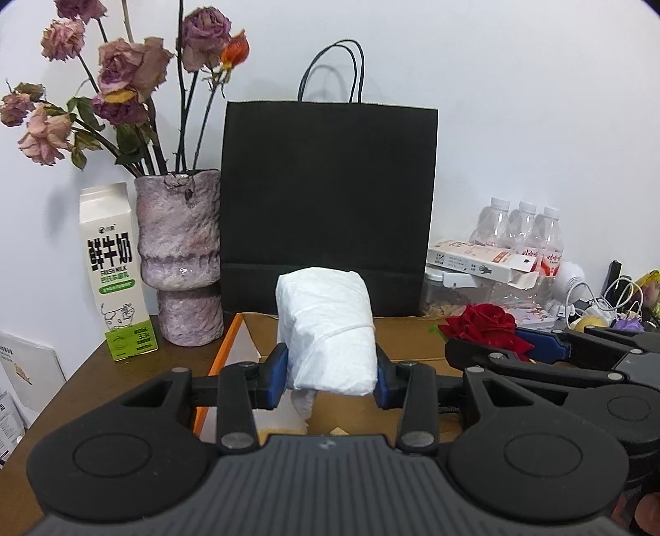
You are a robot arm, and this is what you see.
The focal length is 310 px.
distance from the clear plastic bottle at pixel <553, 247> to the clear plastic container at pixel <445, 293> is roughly 10.1 inches
